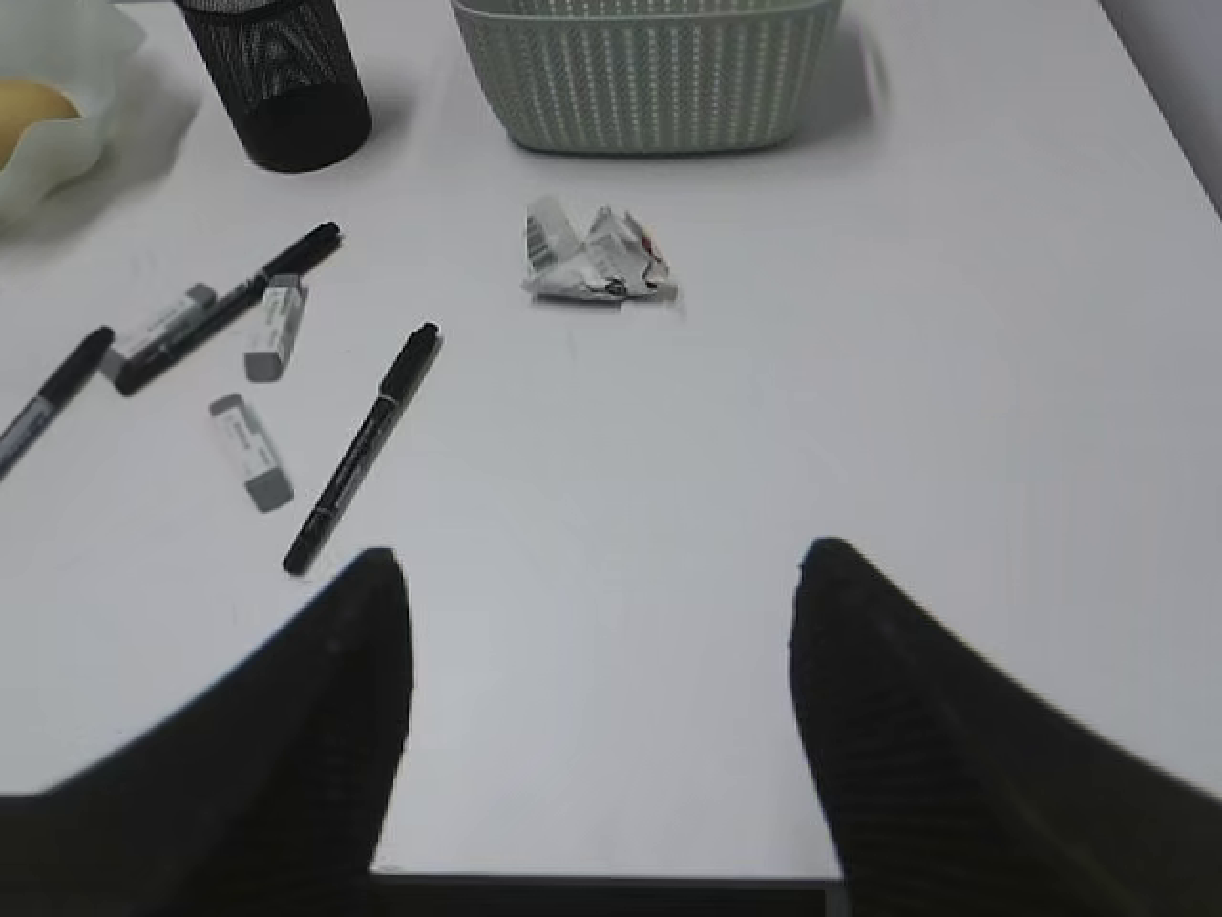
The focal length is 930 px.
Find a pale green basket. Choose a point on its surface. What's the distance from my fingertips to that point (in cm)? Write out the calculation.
Where the fingertips would meet: pixel (605, 621), depth ≈ 12.1 cm
Pale green basket: pixel (621, 77), depth ≈ 46.6 cm
Forward = object depth - fingertip depth = 46.6 - 12.1 = 34.5 cm
Right of the fingertips ≈ 0.5 cm
Down from the fingertips ≈ -19.7 cm
Distance = √(forward² + right² + down²) = √(34.5² + 0.5² + (-19.7)²) = 39.7 cm
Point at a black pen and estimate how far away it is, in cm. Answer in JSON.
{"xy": [405, 373], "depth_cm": 42.0}
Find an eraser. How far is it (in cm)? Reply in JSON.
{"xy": [243, 438], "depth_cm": 40.1}
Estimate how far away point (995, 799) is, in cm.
6.8
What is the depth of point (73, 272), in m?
0.49
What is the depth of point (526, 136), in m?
0.51
